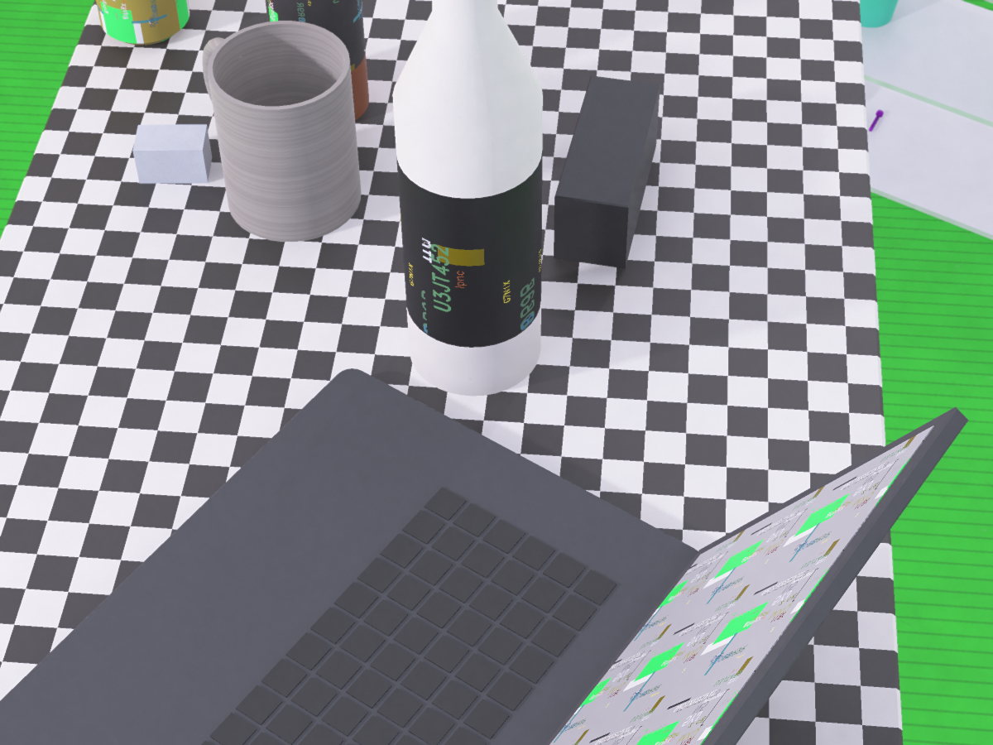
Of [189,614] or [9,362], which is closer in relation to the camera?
[189,614]

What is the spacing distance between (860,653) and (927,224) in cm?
143.7

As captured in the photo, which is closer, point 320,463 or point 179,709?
point 179,709

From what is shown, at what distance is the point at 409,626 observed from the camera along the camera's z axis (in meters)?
0.949

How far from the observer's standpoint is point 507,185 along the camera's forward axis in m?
0.961

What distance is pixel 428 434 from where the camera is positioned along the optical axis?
3.396ft

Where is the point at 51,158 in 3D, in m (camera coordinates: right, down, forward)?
(-0.285, -0.137, 1.213)

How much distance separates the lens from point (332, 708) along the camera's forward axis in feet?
3.007

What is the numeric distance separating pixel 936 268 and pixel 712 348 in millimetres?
1235

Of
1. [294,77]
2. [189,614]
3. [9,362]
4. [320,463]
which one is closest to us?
[189,614]

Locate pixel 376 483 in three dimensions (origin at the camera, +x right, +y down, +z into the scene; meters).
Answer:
(-0.064, 0.059, 1.013)

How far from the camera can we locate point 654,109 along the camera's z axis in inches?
45.95

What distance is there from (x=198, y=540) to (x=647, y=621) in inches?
9.38

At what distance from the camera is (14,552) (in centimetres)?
99.9

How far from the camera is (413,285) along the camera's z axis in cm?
103.1

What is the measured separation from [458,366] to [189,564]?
188 mm

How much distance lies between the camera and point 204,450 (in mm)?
1045
